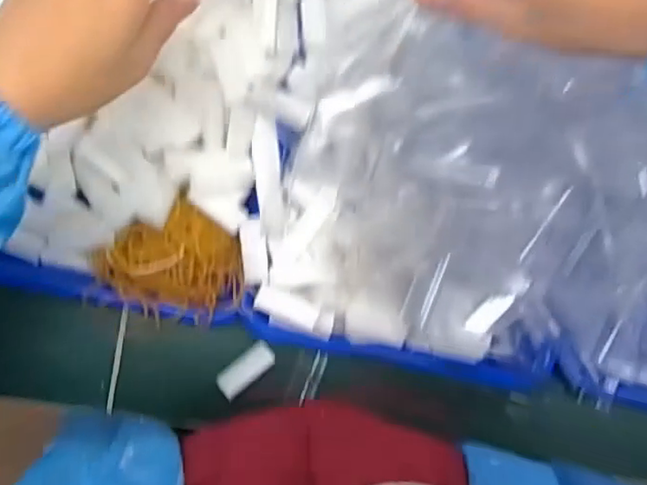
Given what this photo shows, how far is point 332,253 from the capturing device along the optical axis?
1.424 feet

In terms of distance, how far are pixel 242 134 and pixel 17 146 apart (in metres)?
0.18

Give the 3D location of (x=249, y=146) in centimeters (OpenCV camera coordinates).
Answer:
(-5.4, -6.9, 42.8)

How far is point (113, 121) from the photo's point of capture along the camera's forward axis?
407mm

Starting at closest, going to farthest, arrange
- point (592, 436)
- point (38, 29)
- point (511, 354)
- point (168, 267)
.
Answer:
point (38, 29), point (168, 267), point (511, 354), point (592, 436)

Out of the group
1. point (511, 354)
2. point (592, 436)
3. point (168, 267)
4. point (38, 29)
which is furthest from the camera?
point (592, 436)

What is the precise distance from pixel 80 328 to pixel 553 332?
0.35 meters

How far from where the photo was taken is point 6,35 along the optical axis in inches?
11.24

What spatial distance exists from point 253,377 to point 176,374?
0.246 feet

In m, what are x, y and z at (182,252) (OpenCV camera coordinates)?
(-0.101, 0.007, 0.419)

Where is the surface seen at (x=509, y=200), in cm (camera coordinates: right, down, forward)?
(12.2, -2.8, 41.6)

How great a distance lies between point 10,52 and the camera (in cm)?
28.0

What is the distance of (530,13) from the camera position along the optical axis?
12.01 inches

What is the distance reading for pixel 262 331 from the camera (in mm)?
435

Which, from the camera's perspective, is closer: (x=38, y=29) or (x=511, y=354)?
(x=38, y=29)

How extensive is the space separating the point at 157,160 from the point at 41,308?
15.4 centimetres

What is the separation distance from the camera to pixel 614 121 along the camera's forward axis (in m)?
0.40

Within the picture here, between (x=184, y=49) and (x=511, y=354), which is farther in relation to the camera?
(x=511, y=354)

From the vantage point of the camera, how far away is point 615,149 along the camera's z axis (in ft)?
1.35

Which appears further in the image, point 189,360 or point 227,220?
point 189,360

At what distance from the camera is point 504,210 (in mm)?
417

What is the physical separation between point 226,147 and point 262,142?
1.05 inches

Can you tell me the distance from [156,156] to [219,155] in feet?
0.15
